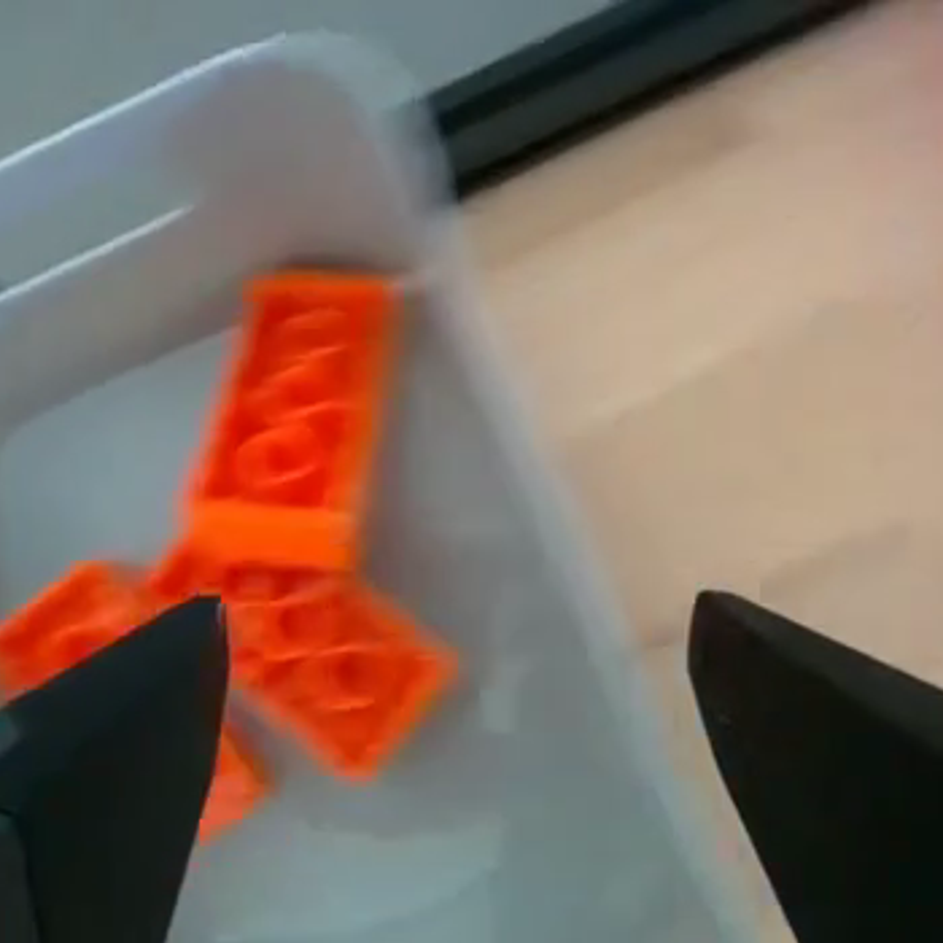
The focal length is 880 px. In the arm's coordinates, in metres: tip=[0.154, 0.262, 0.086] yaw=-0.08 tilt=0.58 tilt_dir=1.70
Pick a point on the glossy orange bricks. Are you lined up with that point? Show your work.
Glossy orange bricks: pixel (292, 540)
Going straight down, the gripper lands at: (480, 665)
Gap right in the image ~ -0.035 m
Gap up in the image ~ 0.023 m
Image right, in the arm's axes = (cos(yaw), sin(yaw)) = (cos(-0.08), sin(-0.08)) = (0.997, -0.080)
Image up, in the arm's axes = (-sin(yaw), cos(yaw)) = (0.080, 0.997)
Move = gap right * image right + gap up * image up = -0.035 * (0.997, -0.080) + 0.023 * (0.080, 0.997) = (-0.033, 0.026) m
Goal = tip + move = (0.154, 0.262) + (-0.033, 0.026) = (0.121, 0.288) m
Distance to move = sqrt((-0.033)**2 + 0.026**2) = 0.042 m
Lined up (within 0.02 m)? 0.042 >= 0.02, so no
